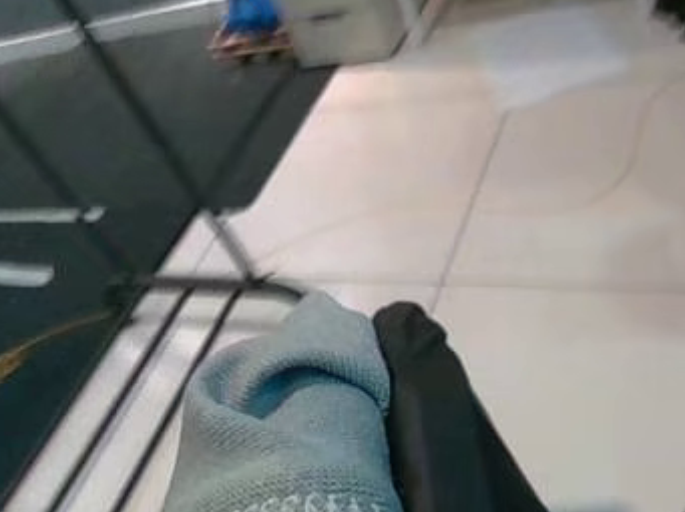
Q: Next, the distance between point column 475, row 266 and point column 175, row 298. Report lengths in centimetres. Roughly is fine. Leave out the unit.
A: 55
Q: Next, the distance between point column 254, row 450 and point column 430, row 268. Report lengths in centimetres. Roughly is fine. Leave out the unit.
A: 129
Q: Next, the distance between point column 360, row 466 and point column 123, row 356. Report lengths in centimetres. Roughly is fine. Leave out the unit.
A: 143
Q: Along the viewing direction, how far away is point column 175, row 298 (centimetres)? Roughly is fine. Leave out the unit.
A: 148
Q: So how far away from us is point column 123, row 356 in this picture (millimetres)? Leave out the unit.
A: 1433
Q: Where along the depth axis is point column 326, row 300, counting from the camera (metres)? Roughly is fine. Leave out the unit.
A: 0.10
